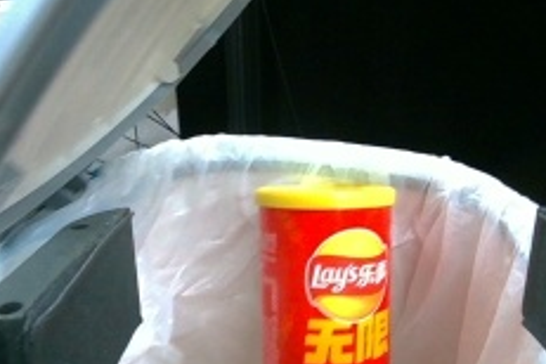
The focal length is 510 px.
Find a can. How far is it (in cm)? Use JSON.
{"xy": [322, 221], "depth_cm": 22.7}
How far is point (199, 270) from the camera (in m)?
0.312
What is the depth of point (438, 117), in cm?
83.2
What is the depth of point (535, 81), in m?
0.701
